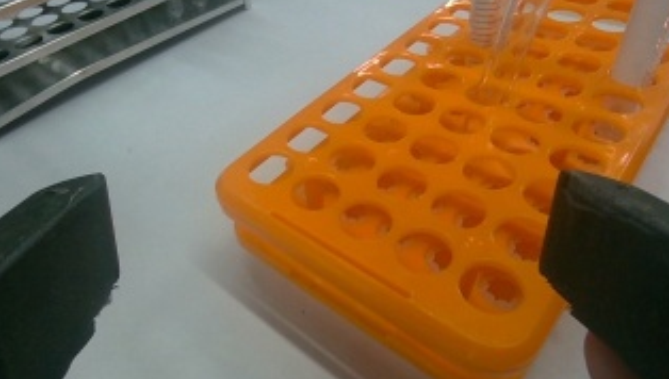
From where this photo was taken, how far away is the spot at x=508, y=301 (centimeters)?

14.1 centimeters

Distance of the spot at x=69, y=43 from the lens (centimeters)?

29.5 centimeters

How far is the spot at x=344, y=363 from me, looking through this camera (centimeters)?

17.3 centimeters

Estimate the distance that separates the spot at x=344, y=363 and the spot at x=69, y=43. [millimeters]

272 millimeters

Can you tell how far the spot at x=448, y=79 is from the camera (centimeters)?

22.3 centimeters

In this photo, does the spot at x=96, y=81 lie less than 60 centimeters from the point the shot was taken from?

Yes

